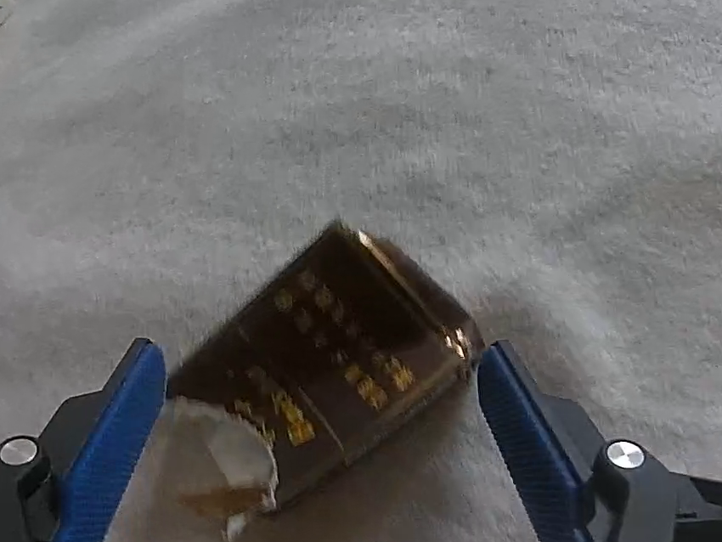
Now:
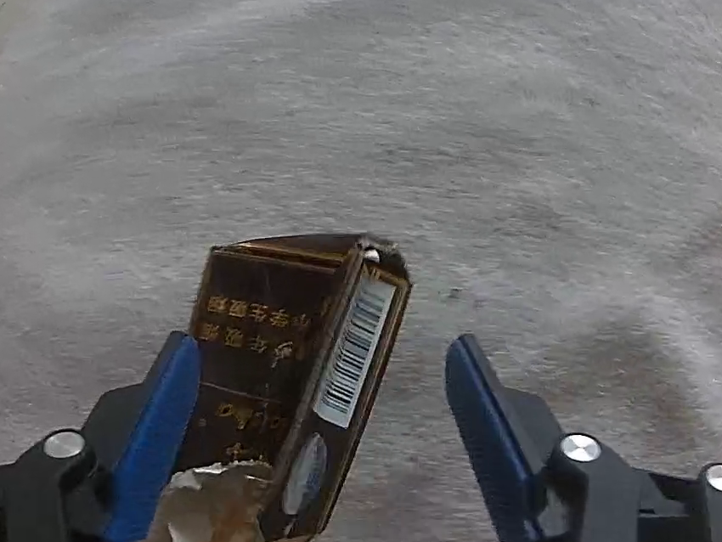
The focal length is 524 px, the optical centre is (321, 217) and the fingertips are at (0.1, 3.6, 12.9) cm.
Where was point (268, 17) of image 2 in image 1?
[198, 16]
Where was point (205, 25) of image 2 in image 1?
[149, 28]
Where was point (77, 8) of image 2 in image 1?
[48, 18]
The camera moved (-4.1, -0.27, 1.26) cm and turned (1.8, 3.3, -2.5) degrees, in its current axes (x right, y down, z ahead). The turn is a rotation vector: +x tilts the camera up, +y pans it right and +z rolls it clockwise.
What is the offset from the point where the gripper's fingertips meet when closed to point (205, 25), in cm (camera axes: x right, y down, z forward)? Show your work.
Same point in image 1: (149, 28)
Lens distortion: too large to triangulate
Depth by eye ≈ 20.8 cm
Right of the camera ≈ -4.9 cm
Down from the camera ≈ -8.1 cm
From the fingertips = (right, down, depth) − fingertips = (-4.9, -8.1, 20.8) − (0.1, 3.6, 12.9) = (-5.0, -11.7, 7.9) cm
Between the fingers? no
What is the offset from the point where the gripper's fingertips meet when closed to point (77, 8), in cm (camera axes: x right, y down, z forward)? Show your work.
Same point in image 1: (48, 18)
Lens distortion: too large to triangulate
Depth by eye ≈ 24.3 cm
Right of the camera ≈ -13.1 cm
Down from the camera ≈ -11.2 cm
From the fingertips = (right, down, depth) − fingertips = (-13.1, -11.2, 24.3) − (0.1, 3.6, 12.9) = (-13.2, -14.8, 11.4) cm
Between the fingers? no
